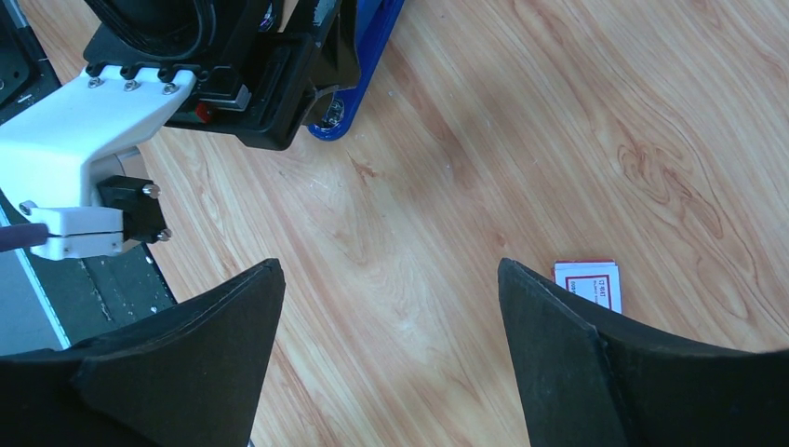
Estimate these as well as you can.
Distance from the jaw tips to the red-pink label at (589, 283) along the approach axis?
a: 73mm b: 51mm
b
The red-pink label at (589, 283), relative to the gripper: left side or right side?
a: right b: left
a
